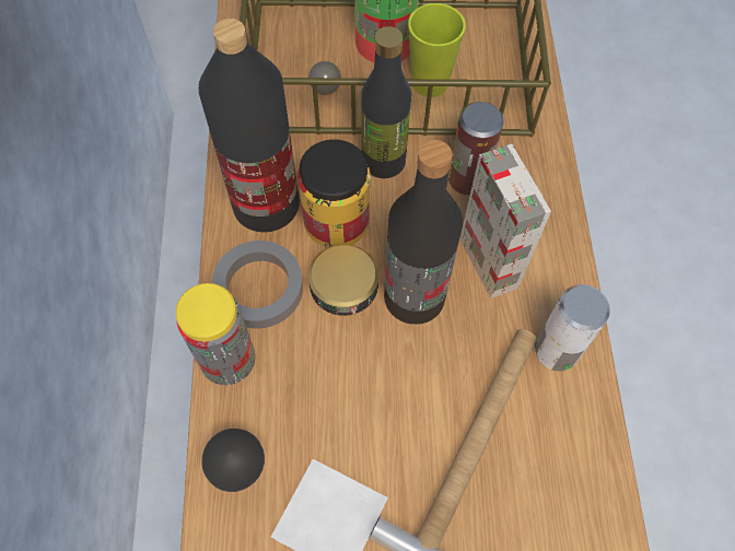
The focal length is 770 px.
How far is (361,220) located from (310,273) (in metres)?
0.091

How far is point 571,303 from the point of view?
0.800 metres

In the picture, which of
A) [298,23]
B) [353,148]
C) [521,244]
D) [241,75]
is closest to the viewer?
[241,75]

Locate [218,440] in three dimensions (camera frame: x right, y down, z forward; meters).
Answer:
(-0.157, 0.173, 0.809)

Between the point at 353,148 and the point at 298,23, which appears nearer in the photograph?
the point at 353,148

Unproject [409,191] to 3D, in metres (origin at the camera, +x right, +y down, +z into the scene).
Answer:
(0.041, -0.082, 0.748)

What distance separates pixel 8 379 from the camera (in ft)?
3.358

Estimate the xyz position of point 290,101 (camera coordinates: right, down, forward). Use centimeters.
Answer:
(-10.9, -24.6, 108.4)

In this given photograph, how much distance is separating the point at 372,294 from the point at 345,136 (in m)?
0.257

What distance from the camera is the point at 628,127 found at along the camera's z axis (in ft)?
6.697

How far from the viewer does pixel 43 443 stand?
113.2cm

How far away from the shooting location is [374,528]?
802 millimetres

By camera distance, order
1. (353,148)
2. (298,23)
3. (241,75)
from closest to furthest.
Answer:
(241,75)
(353,148)
(298,23)

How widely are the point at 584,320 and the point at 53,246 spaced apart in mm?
821

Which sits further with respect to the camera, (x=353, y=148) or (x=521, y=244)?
(x=353, y=148)

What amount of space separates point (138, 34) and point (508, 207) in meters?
1.231

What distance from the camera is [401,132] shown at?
949 millimetres

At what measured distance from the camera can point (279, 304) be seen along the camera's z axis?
918 millimetres

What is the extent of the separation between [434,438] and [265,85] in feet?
1.406

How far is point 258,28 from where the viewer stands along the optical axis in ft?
3.712

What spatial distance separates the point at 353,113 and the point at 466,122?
17.9cm

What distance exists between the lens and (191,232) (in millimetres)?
1891
